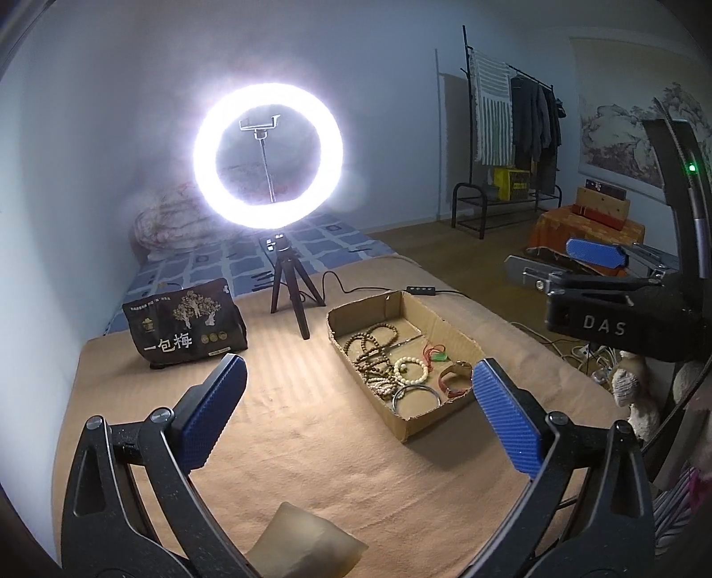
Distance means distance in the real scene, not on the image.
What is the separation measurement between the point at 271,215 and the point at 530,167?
2482 mm

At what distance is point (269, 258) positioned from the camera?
92.8 centimetres

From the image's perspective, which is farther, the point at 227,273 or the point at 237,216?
the point at 227,273

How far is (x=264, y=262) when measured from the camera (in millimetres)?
909

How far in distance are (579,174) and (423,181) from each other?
6.685 ft

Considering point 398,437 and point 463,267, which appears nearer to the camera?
point 398,437

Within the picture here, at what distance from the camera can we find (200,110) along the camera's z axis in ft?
3.849

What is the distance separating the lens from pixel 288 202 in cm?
46.2

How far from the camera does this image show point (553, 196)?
2303 millimetres

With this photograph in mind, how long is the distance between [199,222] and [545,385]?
1302 mm

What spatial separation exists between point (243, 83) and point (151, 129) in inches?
24.29

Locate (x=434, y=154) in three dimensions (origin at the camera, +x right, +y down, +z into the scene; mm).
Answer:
(637, -1027, 2018)

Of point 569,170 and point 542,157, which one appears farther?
point 569,170

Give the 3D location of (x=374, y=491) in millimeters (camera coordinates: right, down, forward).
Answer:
(20, 247, 250)

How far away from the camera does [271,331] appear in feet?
1.784

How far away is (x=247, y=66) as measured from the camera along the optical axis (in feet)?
3.863

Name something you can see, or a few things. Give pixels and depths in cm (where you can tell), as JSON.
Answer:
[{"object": "dark snack bag", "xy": [185, 330], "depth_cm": 43.7}, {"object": "small beige pouch", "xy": [301, 540]}, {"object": "tripod", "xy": [295, 292], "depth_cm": 52.0}, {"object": "shallow cardboard box", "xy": [443, 333], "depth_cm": 44.3}]

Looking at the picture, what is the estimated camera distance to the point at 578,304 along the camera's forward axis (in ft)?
0.280
